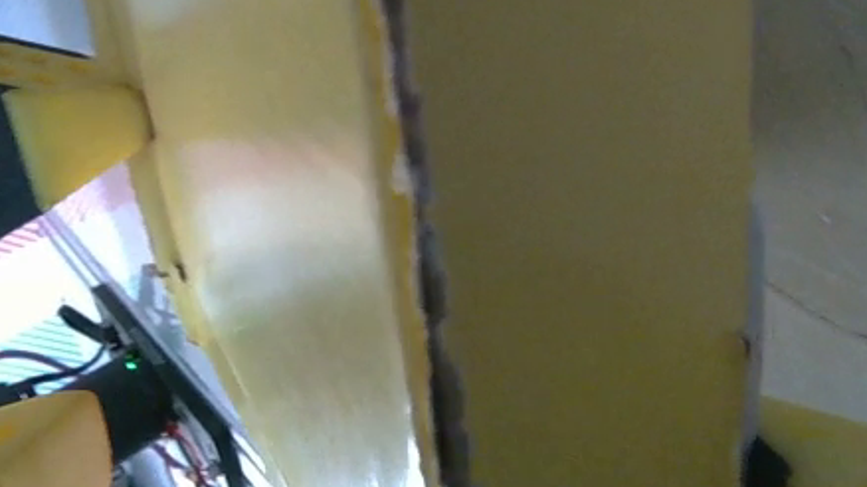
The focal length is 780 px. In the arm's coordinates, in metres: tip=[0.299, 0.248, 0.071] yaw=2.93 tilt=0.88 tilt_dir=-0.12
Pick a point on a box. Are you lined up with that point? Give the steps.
Box: pixel (571, 60)
Where the gripper would land if it went straight down: (681, 231)
Error right in the image ≈ 0.019 m (as if seen from straight overhead; perspective puts the point's pixel left of the landing spot)
Error up in the image ≈ 0.055 m
Image right, in the arm's axes = (cos(yaw), sin(yaw)) = (cos(2.93), sin(2.93)) = (-0.978, 0.210)
Image up, in the arm's axes = (-sin(yaw), cos(yaw)) = (-0.210, -0.978)
Move = error right × image right + error up × image up = 0.019 × (-0.978, 0.210) + 0.055 × (-0.210, -0.978) = (-0.030, -0.050) m
New position = tip + move = (0.299, 0.248) + (-0.030, -0.050) = (0.269, 0.198) m
Distance to move = √((-0.030)² + (-0.050)²) = 0.058 m
Lined up (within 0.02 m)? 0.058 ≥ 0.02, so no
